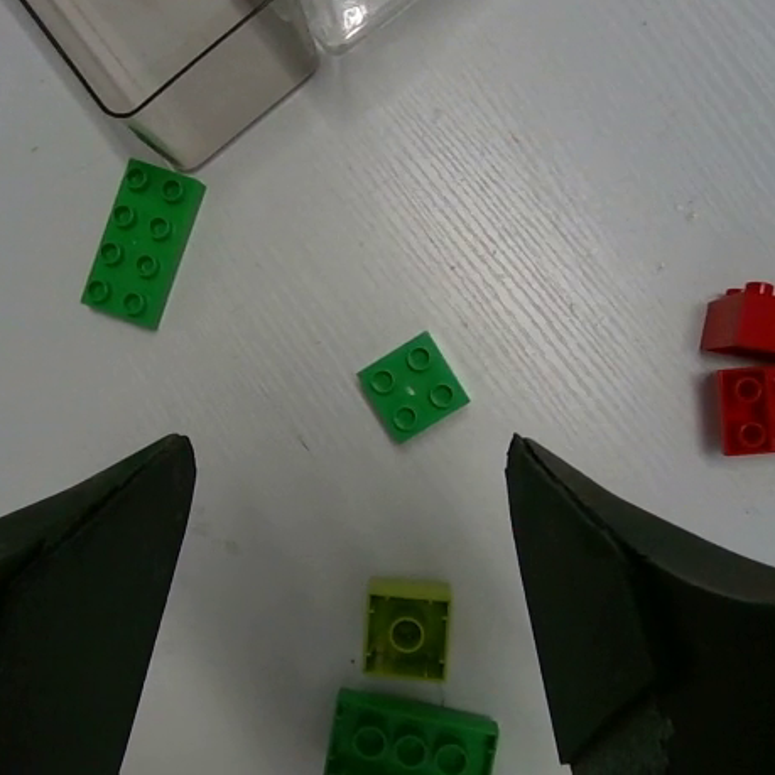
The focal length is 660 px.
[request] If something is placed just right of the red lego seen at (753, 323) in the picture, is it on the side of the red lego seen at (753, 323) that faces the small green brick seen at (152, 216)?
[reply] No.
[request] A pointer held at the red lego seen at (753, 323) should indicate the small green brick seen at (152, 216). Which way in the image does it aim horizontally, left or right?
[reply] Left.
